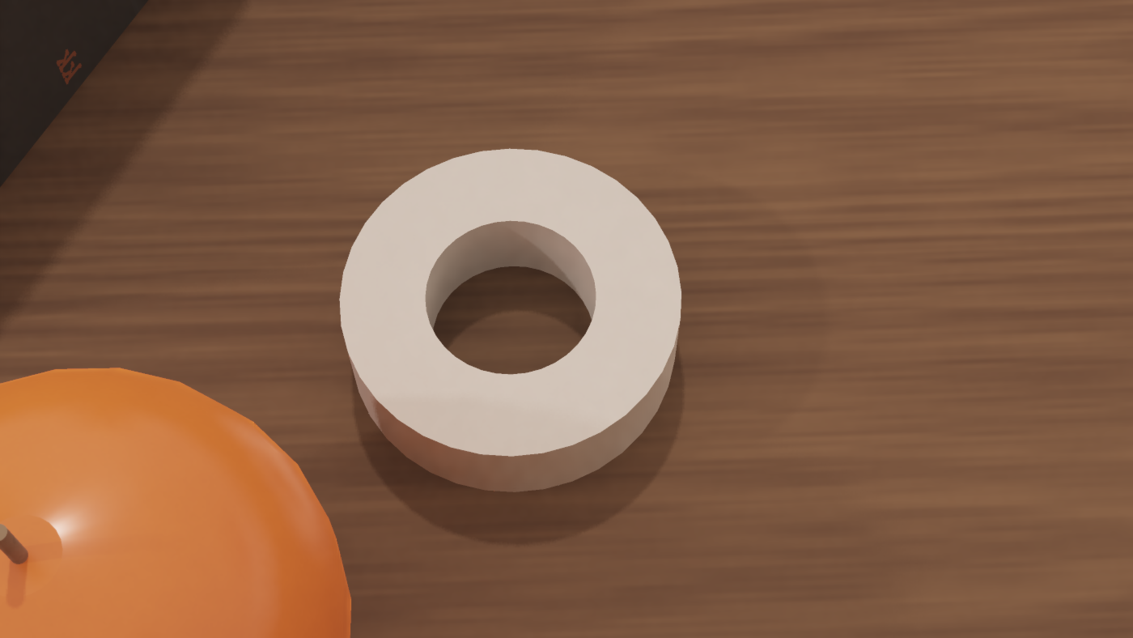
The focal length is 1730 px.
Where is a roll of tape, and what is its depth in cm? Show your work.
Position in the image: (476, 237)
Endpoints: (471, 154), (558, 484)
Size in the image = √((558 − 471)² + (484 − 154)²) = 341 px
True size ≈ 6.6 cm
Distance from the camera = focal length × true size ÷ size in the image = 1730 × 6.6 ÷ 341 = 33.5 cm
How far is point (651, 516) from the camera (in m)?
0.33
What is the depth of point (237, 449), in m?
0.26
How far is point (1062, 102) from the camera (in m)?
0.36
